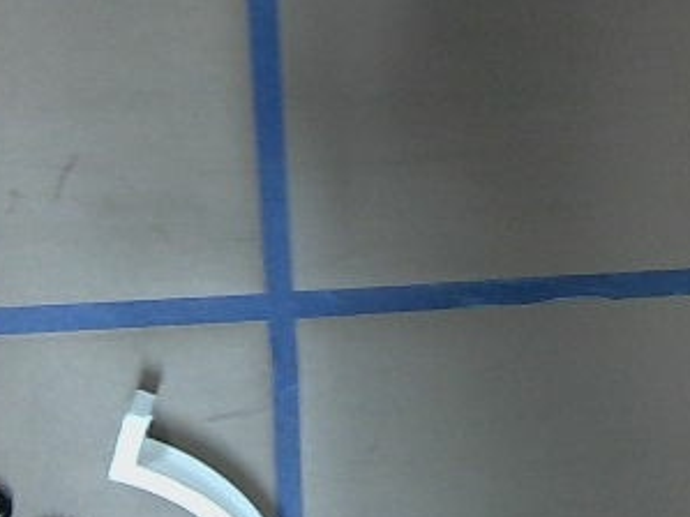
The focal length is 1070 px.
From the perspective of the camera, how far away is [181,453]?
1.283 feet

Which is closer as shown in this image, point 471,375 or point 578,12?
point 578,12

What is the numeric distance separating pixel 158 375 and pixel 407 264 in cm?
9.8

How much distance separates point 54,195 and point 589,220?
18.7 centimetres

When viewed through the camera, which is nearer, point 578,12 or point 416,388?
point 578,12

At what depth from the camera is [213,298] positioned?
38.1 centimetres

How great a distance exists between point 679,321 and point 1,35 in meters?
0.26

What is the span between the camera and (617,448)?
404mm

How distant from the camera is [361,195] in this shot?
1.233ft

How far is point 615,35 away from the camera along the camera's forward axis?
368 mm

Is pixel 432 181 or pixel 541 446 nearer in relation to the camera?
pixel 432 181

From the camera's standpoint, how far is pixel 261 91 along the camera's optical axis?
365 mm

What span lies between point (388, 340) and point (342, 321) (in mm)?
18

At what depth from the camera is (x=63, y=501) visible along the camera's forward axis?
1.296 ft

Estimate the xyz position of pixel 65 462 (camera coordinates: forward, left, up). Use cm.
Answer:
(39.2, 10.2, -7.5)

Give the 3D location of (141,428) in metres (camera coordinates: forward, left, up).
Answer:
(0.364, 0.069, -0.058)

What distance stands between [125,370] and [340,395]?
7.8cm

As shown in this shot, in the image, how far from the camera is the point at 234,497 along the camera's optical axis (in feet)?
1.29

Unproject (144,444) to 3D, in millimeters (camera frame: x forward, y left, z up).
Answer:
(379, 71, -66)

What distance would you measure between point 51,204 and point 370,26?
0.406 ft

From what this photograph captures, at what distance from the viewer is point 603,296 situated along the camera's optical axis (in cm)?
39.0
